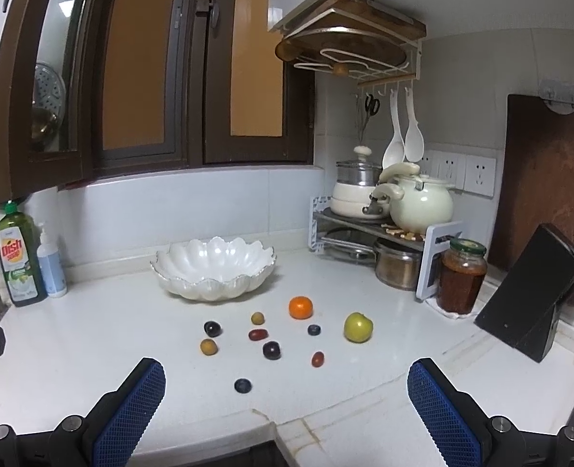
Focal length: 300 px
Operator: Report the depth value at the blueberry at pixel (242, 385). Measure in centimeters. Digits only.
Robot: 34.3
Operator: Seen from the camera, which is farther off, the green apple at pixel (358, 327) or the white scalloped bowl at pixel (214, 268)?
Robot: white scalloped bowl
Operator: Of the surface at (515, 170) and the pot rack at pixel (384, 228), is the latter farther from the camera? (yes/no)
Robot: Yes.
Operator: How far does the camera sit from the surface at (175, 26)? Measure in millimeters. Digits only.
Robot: 724
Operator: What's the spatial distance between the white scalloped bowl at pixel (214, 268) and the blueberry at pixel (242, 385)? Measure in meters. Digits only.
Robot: 0.422
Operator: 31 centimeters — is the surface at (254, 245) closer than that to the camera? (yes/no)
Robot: No.
